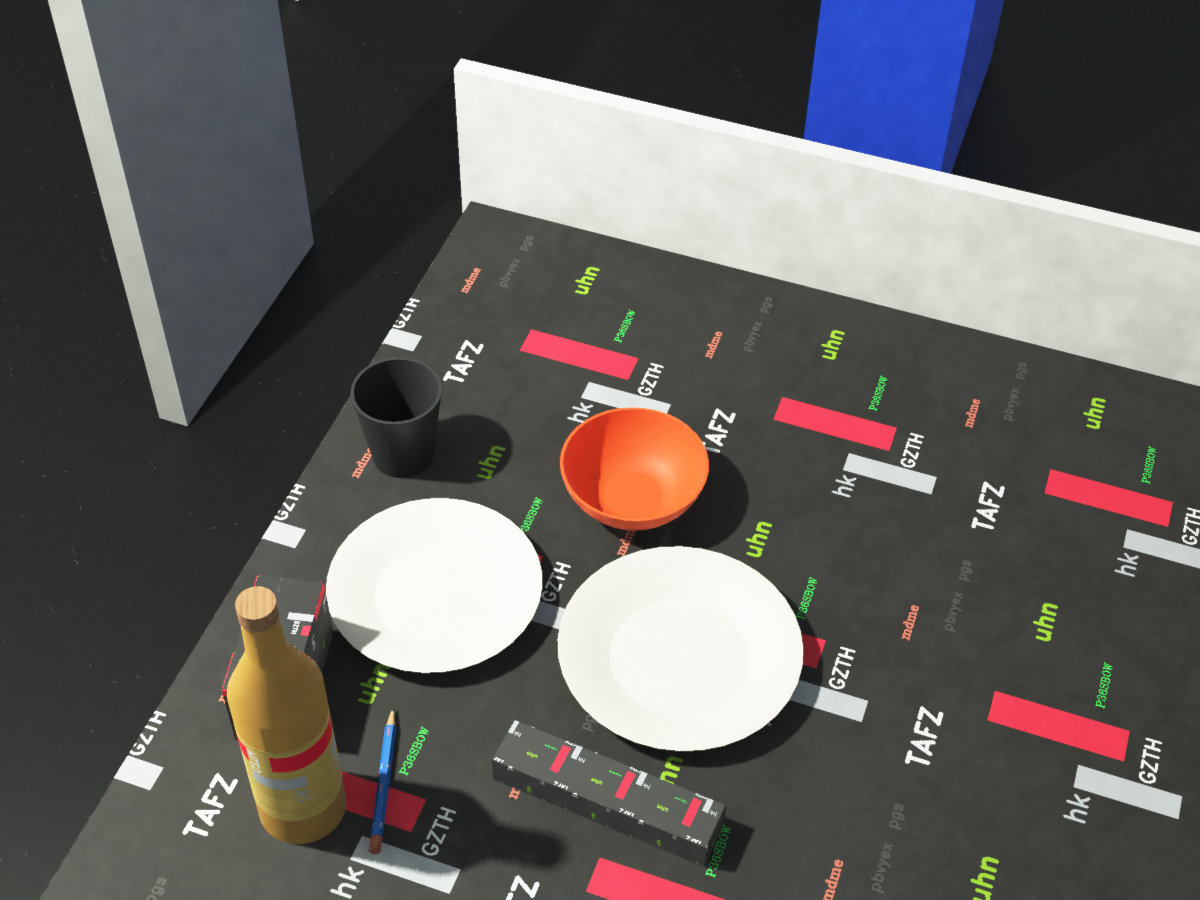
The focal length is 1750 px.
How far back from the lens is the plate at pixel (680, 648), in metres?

From where the picture was taken, the plate at pixel (680, 648) is about 1.63 m away.

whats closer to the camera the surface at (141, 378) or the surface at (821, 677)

For the surface at (141, 378) versus the surface at (821, 677), closer to the camera is the surface at (821, 677).

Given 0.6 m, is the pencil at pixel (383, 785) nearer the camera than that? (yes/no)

No

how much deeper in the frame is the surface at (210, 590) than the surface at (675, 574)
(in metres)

With the surface at (675, 574) set to zero depth, the surface at (210, 590) sits at 1.11 m.

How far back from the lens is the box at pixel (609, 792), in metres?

The box at pixel (609, 792) appears at a camera distance of 1.50 m.

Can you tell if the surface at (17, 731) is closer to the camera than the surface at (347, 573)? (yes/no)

No

